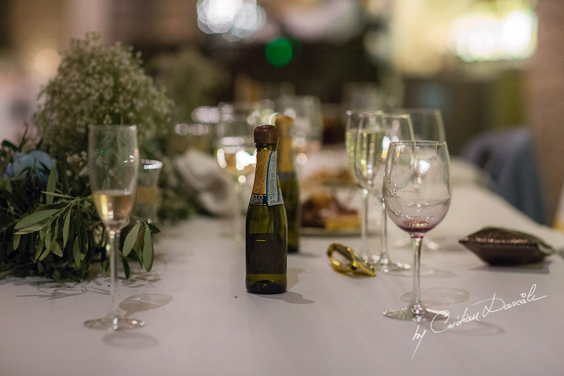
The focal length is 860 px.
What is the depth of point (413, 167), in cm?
92.2
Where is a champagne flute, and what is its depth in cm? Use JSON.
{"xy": [113, 201], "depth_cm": 88.6}
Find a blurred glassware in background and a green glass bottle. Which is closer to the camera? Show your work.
Blurred glassware in background: pixel (374, 165), depth: about 115.0 cm
Green glass bottle: pixel (266, 221), depth: about 101.1 cm
Comparison: 101.1 < 115.0
Answer: green glass bottle
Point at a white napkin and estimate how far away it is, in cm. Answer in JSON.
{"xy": [206, 181], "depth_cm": 164.0}
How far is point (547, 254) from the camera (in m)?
1.175
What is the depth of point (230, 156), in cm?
138.9
